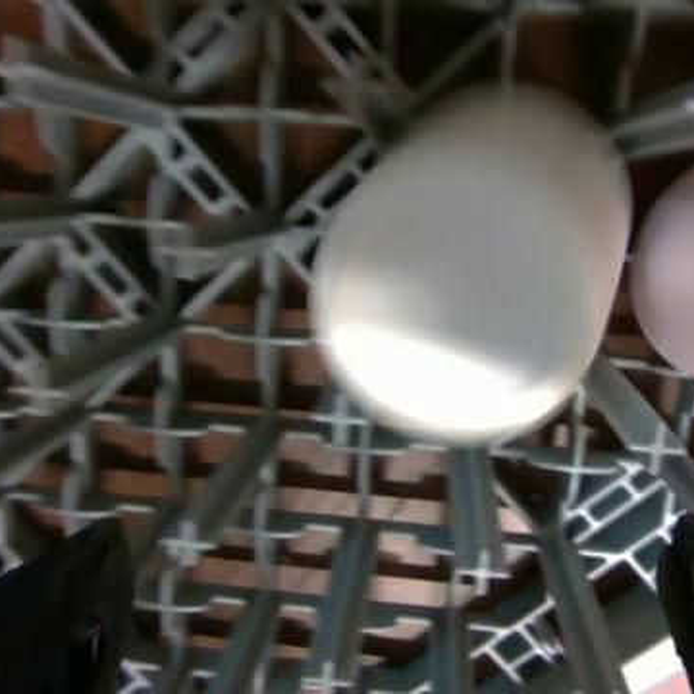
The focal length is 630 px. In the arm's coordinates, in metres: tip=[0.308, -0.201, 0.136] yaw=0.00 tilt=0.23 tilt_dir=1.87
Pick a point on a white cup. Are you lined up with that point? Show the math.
White cup: at (473, 251)
Where the gripper would land: (415, 362)
Error right in the picture ≈ 0.013 m
Error up in the picture ≈ 0.047 m
Picture right, in the arm's axes = (cos(yaw), sin(yaw)) = (cos(0.00), sin(0.00)) = (1.000, 0.000)
Picture up, in the arm's axes = (-sin(yaw), cos(yaw)) = (0.000, 1.000)
Move = error right × picture right + error up × picture up = 0.013 × (1.000, 0.000) + 0.047 × (0.000, 1.000) = (0.013, 0.047) m
Target = tip + move = (0.308, -0.201) + (0.013, 0.047) = (0.321, -0.154) m
Length of the move = √(0.013² + 0.047²) = 0.049 m
Lined up (within 0.02 m)? 0.049 ≥ 0.02, so no
